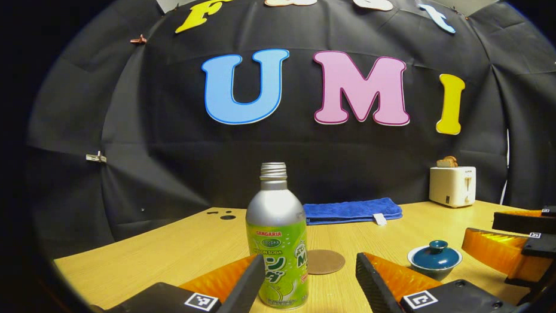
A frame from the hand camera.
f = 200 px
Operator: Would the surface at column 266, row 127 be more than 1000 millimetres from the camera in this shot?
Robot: No
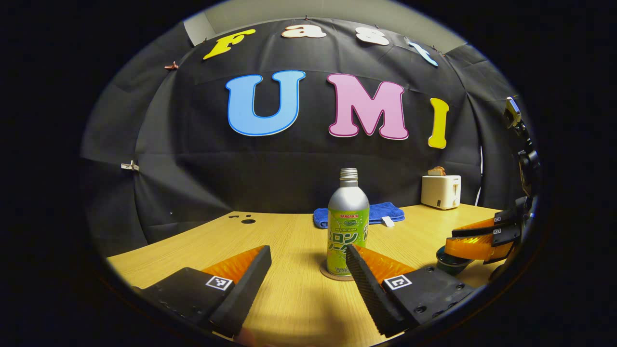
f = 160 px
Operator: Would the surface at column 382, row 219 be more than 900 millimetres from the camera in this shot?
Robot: No
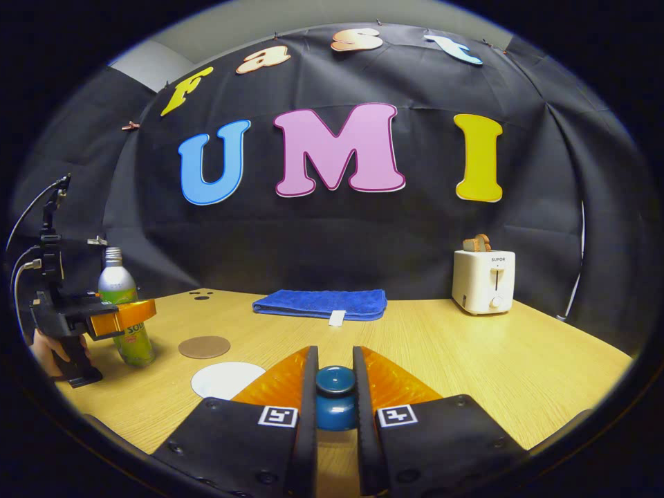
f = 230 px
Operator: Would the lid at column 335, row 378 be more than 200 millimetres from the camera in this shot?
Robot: No
